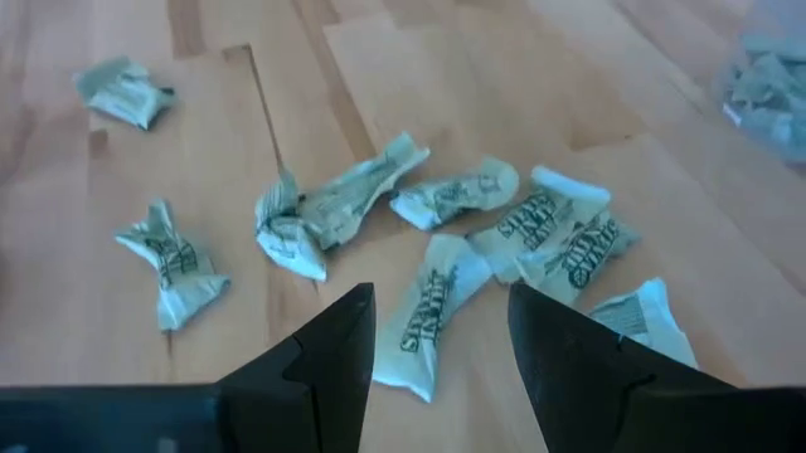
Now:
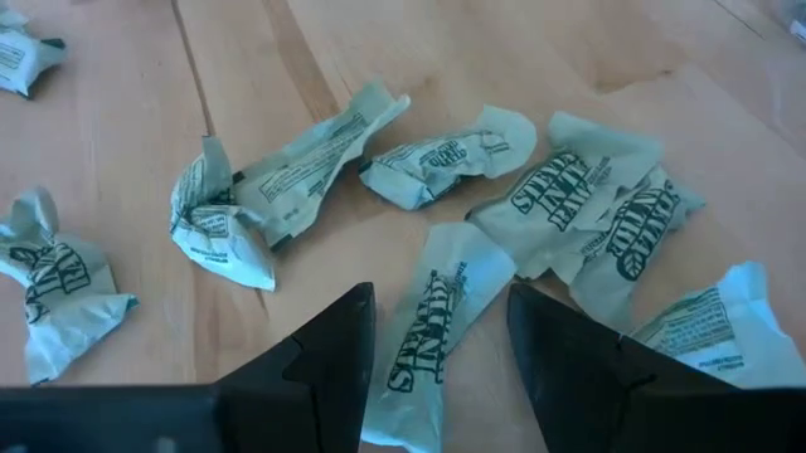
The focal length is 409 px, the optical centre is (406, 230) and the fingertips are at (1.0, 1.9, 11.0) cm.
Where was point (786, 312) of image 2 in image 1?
[688, 317]
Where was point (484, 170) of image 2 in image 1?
[480, 204]
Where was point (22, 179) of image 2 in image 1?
[145, 188]
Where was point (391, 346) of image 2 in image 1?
[403, 320]
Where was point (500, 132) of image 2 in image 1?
[494, 177]
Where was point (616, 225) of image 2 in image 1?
[570, 249]
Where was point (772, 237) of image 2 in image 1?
[688, 265]
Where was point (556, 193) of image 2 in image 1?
[530, 224]
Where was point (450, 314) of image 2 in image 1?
[445, 301]
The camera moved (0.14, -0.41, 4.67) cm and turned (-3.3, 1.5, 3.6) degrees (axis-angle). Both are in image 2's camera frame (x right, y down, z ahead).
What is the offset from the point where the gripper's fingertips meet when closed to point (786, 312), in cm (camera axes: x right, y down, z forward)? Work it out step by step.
Same point in image 1: (688, 317)
Lens distortion: small
Corrected for the turn = (688, 317) rotated by (3.3, -1.5, -3.6) degrees = (674, 274)
Parallax in x = 674 - 786 = -112 px
Pixels from centre = 674 - 406 = 268 px
Depth = (focal length · move right - pixels from centre · move ahead) / parallax = (409 · 0.14 - 268 · 4.67) / (-112) = (57.26 - 1251.56) / (-112) = -1194.3 / (-112) = 10.7 cm
Right of the camera ≈ 10.1 cm
Down from the camera ≈ 2.2 cm
From the fingertips = (right, down, depth) - fingertips = (10.1, 2.2, 10.7) - (1.0, 1.9, 11.0) = (9.1, 0.3, -0.3) cm
Between the fingers? no
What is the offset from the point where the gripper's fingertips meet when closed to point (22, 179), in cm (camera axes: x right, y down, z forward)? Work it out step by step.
Same point in image 1: (145, 188)
Lens distortion: small
Corrected for the turn = (145, 188) rotated by (3.3, -1.5, -3.6) degrees = (125, 180)
Parallax in x = 125 - 22 = 103 px
Pixels from centre = 125 - 406 = -281 px
Depth = (focal length · move right - pixels from centre · move ahead) / parallax = (409 · 0.14 - (-281) · 4.67) / 103 = (57.26 - (-1312.27)) / 103 = 1369.53 / 103 = 13.3 cm
Right of the camera ≈ -12.7 cm
Down from the camera ≈ -1.7 cm
From the fingertips = (right, down, depth) - fingertips = (-12.7, -1.7, 13.3) - (1.0, 1.9, 11.0) = (-13.7, -3.6, 2.3) cm
Between the fingers? no
